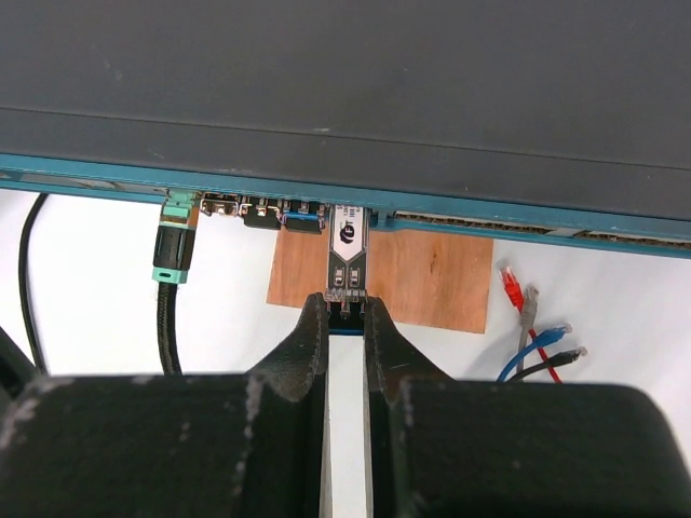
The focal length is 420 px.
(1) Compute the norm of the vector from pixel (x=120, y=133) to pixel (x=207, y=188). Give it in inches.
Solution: Around 1.4 inches, point to point.
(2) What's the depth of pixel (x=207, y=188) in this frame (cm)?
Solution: It's 13.6 centimeters away.
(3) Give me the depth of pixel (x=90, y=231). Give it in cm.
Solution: About 45.6 centimeters from the camera.
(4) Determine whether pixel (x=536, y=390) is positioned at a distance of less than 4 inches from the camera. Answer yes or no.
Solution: yes
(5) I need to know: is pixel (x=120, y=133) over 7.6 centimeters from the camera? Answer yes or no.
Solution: yes
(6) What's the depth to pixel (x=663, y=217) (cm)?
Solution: 12.4 centimeters.
